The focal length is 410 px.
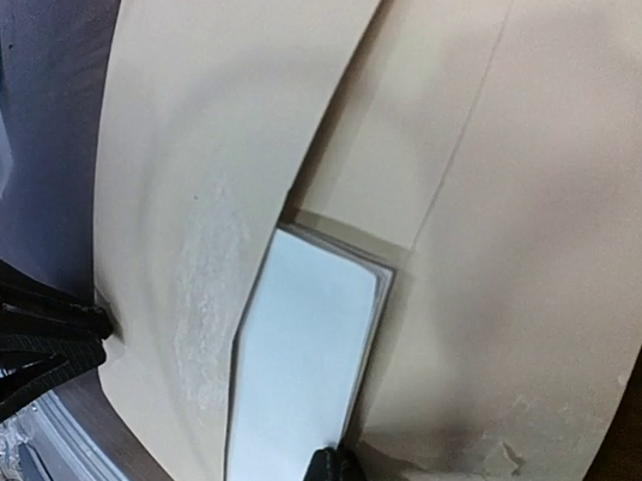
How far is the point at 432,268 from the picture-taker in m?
0.067

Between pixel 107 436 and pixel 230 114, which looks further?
pixel 107 436

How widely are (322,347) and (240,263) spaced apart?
2.7cm

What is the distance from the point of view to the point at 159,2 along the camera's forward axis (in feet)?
0.304

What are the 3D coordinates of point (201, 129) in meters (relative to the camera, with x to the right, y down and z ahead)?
(-0.028, -0.026, 0.092)

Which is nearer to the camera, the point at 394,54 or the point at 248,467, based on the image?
the point at 394,54

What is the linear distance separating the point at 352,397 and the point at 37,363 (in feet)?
0.392

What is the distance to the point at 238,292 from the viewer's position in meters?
0.095

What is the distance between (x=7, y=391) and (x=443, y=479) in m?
0.157

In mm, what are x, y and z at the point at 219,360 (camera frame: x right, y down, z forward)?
(-28, 33, 107)

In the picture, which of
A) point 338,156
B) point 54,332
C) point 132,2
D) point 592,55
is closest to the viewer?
point 592,55

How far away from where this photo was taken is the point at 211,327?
0.346 ft

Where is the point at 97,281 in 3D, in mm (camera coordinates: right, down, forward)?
(-91, 16, 148)

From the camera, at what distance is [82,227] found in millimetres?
148

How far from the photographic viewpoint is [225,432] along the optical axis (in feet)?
0.382

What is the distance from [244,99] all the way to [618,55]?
0.230ft

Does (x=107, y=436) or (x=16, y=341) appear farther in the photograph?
(x=107, y=436)

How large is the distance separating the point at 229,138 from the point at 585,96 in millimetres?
70

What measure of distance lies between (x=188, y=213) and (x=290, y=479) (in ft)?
0.262

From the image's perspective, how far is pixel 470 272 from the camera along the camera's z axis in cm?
6.4

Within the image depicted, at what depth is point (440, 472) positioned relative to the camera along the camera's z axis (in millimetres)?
75

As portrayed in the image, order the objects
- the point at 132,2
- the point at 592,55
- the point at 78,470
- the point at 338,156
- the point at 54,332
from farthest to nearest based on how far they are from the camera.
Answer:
the point at 78,470
the point at 54,332
the point at 132,2
the point at 338,156
the point at 592,55

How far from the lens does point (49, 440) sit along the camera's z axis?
1.209 feet
